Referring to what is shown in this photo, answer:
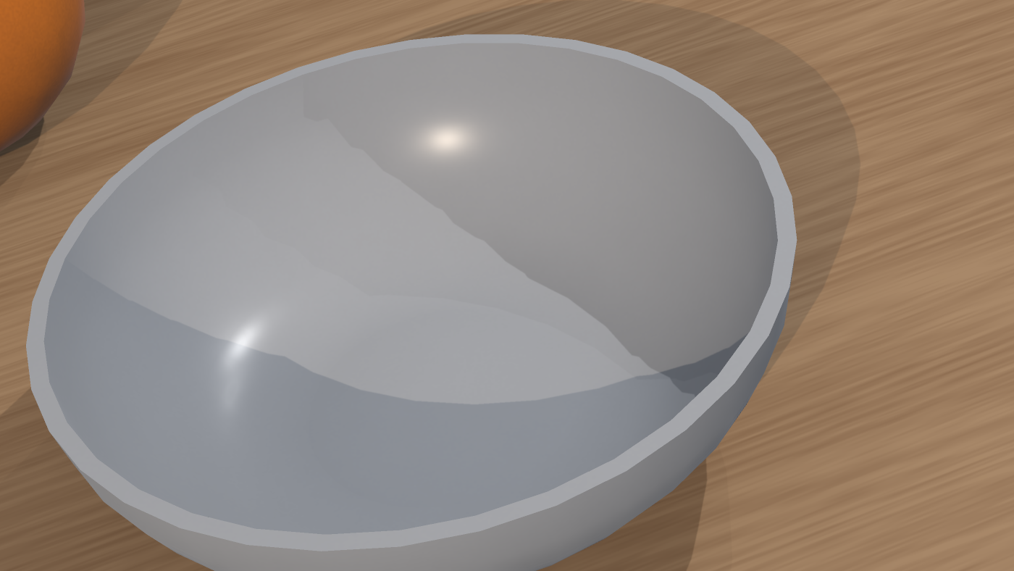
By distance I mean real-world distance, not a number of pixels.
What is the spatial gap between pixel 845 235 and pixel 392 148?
3.56 inches

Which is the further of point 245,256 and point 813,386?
point 245,256

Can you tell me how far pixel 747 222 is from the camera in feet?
0.965

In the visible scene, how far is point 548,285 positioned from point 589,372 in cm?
2.6

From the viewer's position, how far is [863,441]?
0.290 meters

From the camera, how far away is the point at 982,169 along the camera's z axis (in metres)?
0.339

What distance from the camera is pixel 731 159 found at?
0.299 metres

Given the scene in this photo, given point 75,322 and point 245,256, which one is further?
point 245,256

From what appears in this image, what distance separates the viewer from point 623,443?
292 millimetres

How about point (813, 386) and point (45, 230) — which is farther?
point (45, 230)

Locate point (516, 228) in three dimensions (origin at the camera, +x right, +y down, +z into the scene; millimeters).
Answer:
(2, -11, 333)

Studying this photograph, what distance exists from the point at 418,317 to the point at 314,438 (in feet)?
0.113

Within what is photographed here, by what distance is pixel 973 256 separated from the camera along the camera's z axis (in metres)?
0.320

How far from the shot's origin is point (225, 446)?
0.992 ft

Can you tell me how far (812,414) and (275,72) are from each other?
0.171m

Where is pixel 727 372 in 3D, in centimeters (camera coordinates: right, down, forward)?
(3.3, 1.3, 25.0)

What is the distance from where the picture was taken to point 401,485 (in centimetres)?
29.3

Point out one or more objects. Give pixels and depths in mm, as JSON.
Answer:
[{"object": "bowl", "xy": [417, 308], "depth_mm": 327}]
